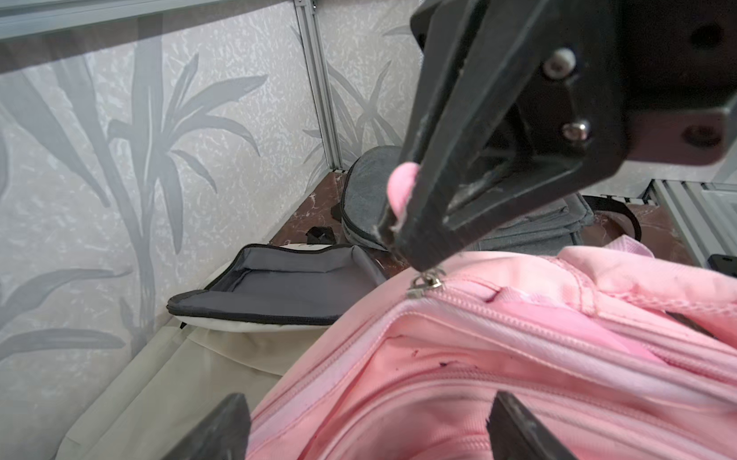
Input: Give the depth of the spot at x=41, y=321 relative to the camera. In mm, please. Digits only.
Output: 331
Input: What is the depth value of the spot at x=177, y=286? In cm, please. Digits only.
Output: 48
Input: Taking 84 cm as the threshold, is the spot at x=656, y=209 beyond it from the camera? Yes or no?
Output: no
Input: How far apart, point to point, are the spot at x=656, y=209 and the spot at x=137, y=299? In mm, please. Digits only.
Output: 881
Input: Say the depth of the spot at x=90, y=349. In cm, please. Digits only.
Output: 37
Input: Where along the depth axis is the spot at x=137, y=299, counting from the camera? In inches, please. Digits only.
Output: 17
